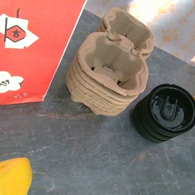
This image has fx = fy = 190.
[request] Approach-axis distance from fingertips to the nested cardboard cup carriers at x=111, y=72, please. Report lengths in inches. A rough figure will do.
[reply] 9 in
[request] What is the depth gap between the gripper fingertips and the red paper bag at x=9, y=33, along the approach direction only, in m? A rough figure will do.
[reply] 0.10 m
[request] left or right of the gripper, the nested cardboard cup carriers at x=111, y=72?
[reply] left
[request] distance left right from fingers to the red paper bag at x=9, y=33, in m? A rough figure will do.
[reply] 0.10 m to the left
